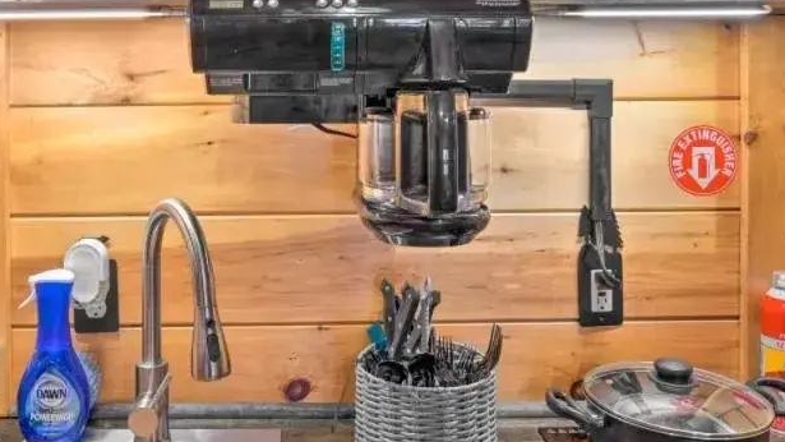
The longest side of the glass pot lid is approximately 0.221 m.
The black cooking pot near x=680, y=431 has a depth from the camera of 1.021 m.
